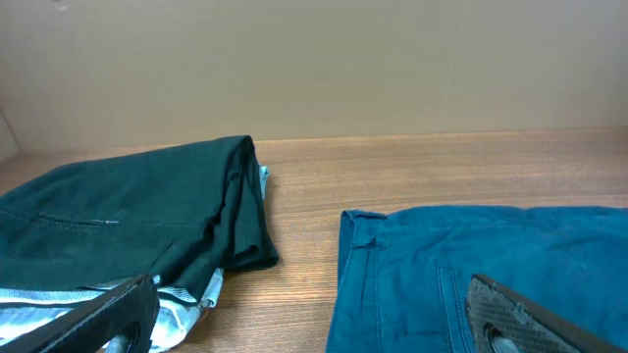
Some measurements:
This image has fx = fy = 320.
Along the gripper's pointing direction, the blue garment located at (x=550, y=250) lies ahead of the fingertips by 7 in.
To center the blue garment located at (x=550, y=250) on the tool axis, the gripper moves 10 in to the right and 5 in down.
